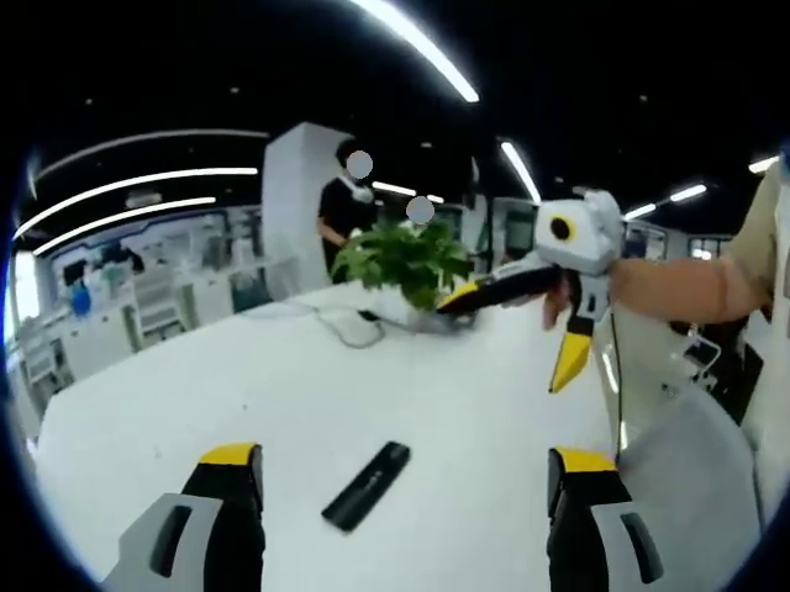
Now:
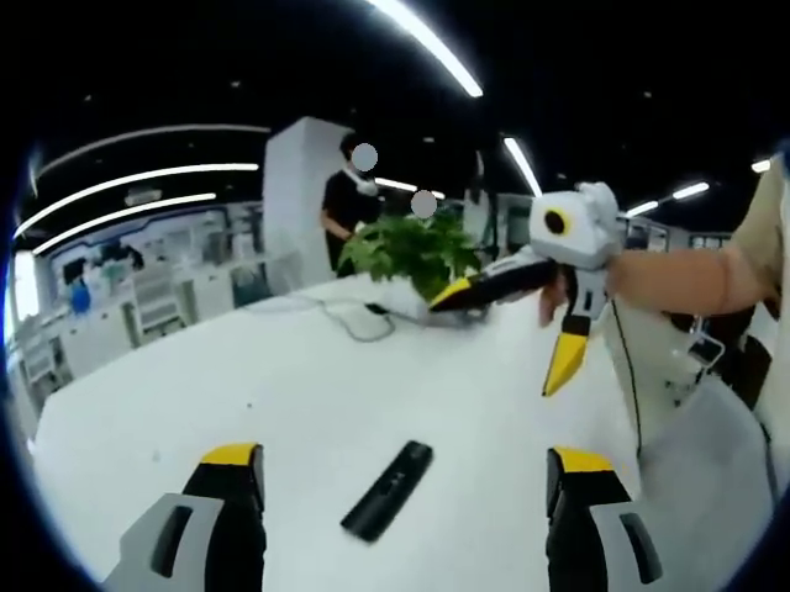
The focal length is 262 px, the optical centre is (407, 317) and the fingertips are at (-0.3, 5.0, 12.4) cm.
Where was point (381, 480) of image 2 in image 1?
[360, 477]
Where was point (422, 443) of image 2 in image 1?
[401, 443]
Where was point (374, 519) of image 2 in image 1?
[353, 512]
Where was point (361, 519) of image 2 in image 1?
[341, 511]
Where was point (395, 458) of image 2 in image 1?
[375, 456]
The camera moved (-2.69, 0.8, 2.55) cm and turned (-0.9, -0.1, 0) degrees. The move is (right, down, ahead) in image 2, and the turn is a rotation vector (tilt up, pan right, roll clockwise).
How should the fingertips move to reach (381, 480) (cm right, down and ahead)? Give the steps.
In image 1: (360, 477)
Lens distortion: too large to triangulate
Depth by eye: about 25.5 cm
Right of the camera: about -3.0 cm
Down from the camera: about 18.6 cm
Offset = (right, down, depth) - fingertips = (-3.0, 18.6, 25.5) - (-0.3, 5.0, 12.4) = (-2.7, 13.6, 13.1) cm
If I closed now, would that point be between the fingertips? no
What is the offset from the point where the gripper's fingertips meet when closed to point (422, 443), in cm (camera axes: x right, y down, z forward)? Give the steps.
In image 1: (401, 443)
Lens distortion: too large to triangulate
Depth by eye: about 31.2 cm
Right of the camera: about 1.9 cm
Down from the camera: about 16.4 cm
Offset = (right, down, depth) - fingertips = (1.9, 16.4, 31.2) - (-0.3, 5.0, 12.4) = (2.2, 11.4, 18.8) cm
If I closed now, would that point be between the fingertips? no
